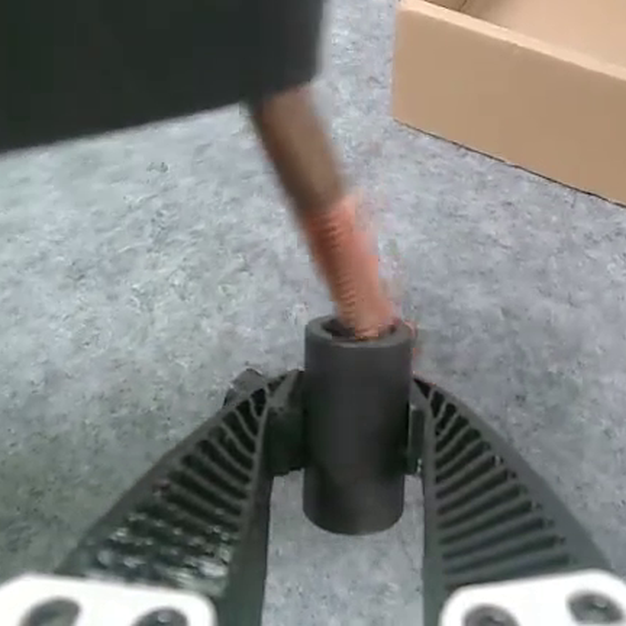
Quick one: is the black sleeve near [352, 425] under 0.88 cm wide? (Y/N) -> N
